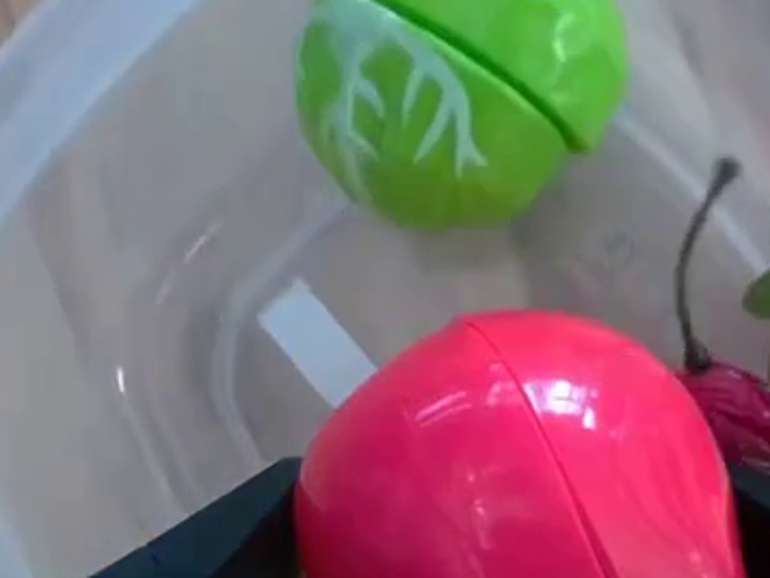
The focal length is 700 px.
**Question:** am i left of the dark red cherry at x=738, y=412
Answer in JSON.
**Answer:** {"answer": true}

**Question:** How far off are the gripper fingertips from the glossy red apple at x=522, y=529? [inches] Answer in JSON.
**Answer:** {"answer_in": 1.5}

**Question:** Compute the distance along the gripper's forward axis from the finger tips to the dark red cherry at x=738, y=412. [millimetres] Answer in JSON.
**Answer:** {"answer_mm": 13}

